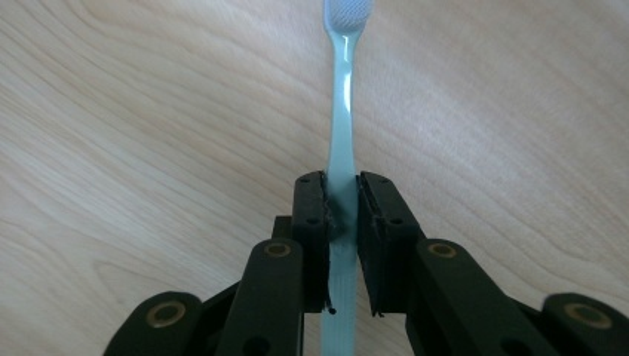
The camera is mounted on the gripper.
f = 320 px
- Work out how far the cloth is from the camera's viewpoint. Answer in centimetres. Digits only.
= No cloth in view.
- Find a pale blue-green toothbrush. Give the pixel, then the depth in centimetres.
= column 341, row 111, 12.8cm
